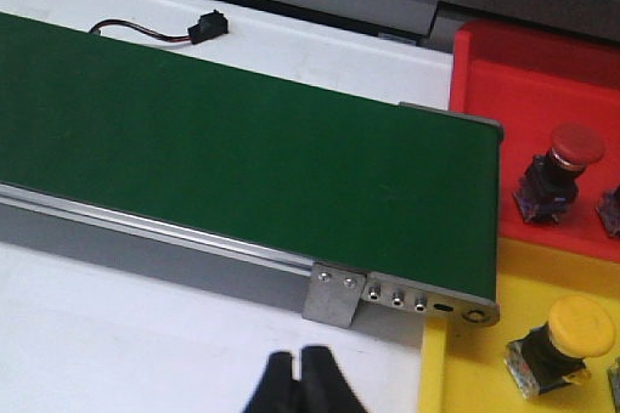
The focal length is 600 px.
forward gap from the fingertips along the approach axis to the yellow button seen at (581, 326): 20.0 centimetres
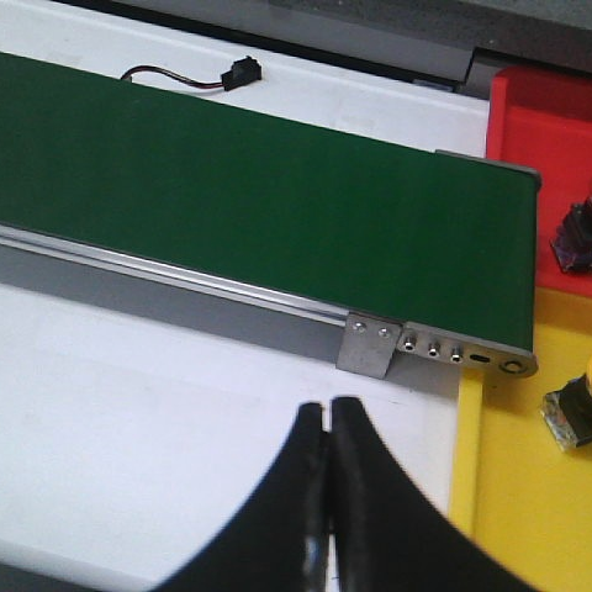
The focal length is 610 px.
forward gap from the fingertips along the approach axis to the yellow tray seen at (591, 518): 19.5 centimetres
